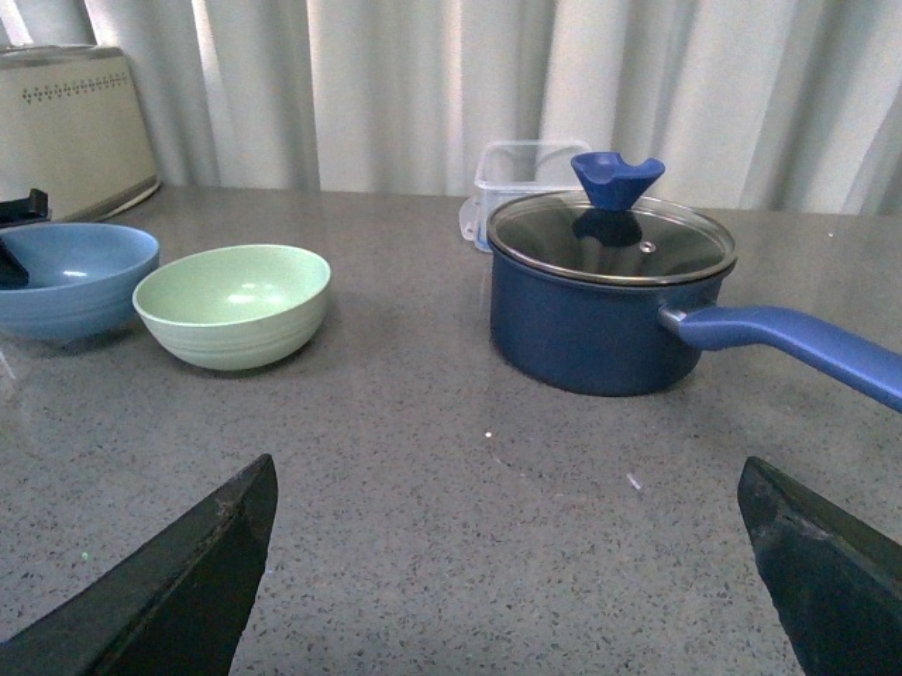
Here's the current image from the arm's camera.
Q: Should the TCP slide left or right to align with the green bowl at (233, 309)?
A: left
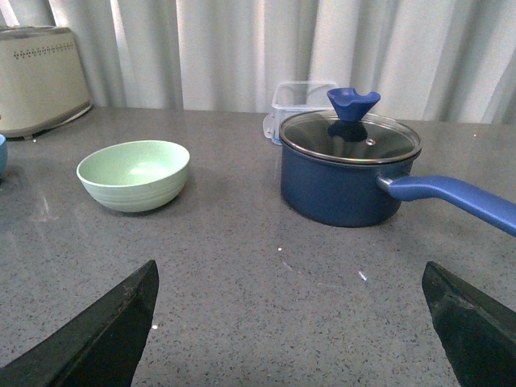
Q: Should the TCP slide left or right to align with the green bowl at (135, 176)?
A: left
